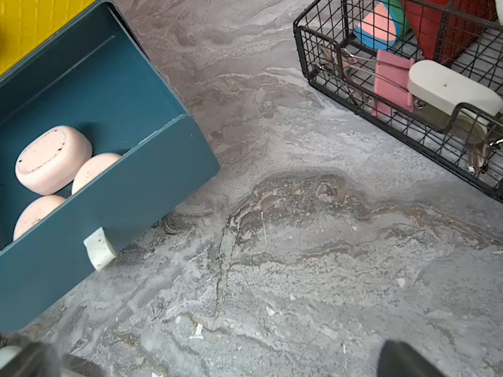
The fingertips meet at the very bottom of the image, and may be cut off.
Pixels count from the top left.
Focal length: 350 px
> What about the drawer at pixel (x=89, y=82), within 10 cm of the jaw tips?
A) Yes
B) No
B)
